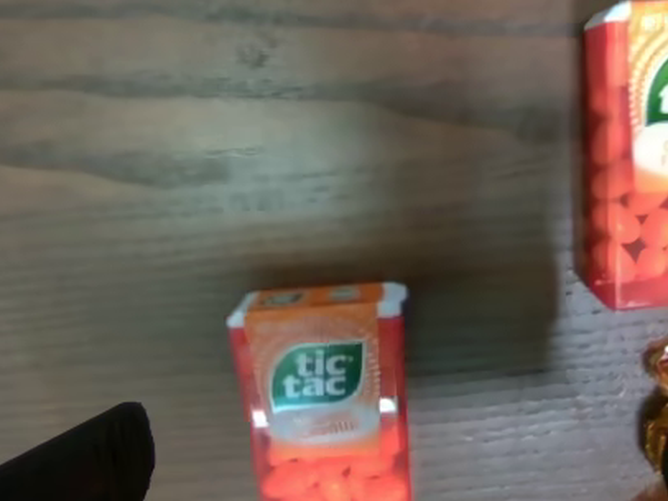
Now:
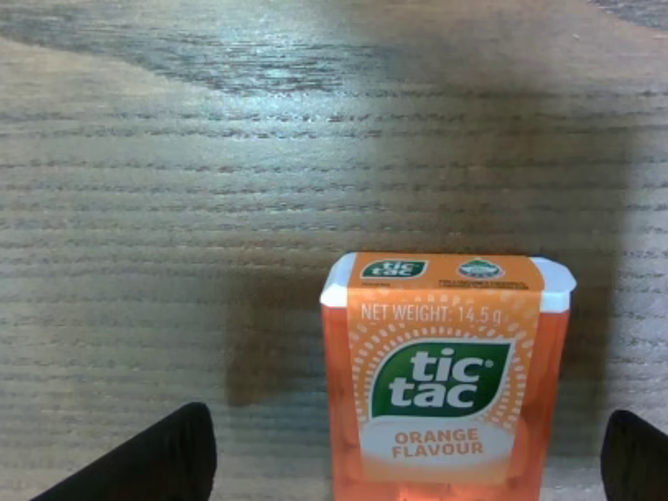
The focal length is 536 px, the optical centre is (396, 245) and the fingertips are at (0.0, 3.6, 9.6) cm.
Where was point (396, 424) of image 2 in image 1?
[292, 412]
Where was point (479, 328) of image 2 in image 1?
[339, 333]
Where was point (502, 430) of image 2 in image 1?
[370, 410]
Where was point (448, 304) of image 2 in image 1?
[314, 317]
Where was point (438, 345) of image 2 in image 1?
[312, 348]
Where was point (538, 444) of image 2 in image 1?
[399, 418]
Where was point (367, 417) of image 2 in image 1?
[271, 408]
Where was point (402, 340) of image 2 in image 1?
[287, 347]
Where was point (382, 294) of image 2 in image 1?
[268, 315]
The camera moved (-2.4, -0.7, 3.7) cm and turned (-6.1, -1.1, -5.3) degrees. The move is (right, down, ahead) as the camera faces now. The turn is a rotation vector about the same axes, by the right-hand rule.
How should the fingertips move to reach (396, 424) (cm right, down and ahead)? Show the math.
Same point in image 1: (292, 412)
Lens distortion: small
With the camera's turn undone = (292, 412) rotated by (6.1, 1.1, 5.3) degrees = (293, 341)
Disparity in x = 293 − 396 = -103 px
Pixels from centre = 293 − 396 = -103 px
Depth = (focal length × move right − pixels from centre × move ahead) ÷ disparity = (536 × (-2.4) − (-103) × 3.7) ÷ (-103) = (-1286.4 − (-381.1)) ÷ (-103) = -905.3 ÷ (-103) = 8.8 cm
Right of the camera = (x − centre x) × depth ÷ focal length = (396 − 396) × 8.8 ÷ 536 = 0.0 cm
Down from the camera = (y − centre y) × depth ÷ focal length = (424 − 245) × 8.8 ÷ 536 = 2.9 cm
From the fingertips = (right, down, depth) − fingertips = (0.0, 2.9, 8.8) − (0.0, 3.6, 9.6) = (0.0, -0.7, -0.8) cm
Between the fingers? yes
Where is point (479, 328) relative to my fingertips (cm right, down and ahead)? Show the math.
Same point in image 1: (339, 333)
Lens distortion: small
With the camera's turn undone = (339, 333) rotated by (6.1, 1.1, 5.3) degrees = (345, 270)
Disparity in x = 345 − 479 = -134 px
Pixels from centre = 345 − 396 = -51 px
Depth = (focal length × move right − pixels from centre × move ahead) ÷ disparity = (536 × (-2.4) − (-51) × 3.7) ÷ (-134) = (-1286.4 − (-188.7)) ÷ (-134) = -1097.7 ÷ (-134) = 8.2 cm
Right of the camera = (x − centre x) × depth ÷ focal length = (479 − 396) × 8.2 ÷ 536 = 1.3 cm
Down from the camera = (y − centre y) × depth ÷ focal length = (328 − 245) × 8.2 ÷ 536 = 1.3 cm
From the fingertips = (right, down, depth) − fingertips = (1.3, 1.3, 8.2) − (0.0, 3.6, 9.6) = (1.3, -2.3, -1.4) cm
Between the fingers? no
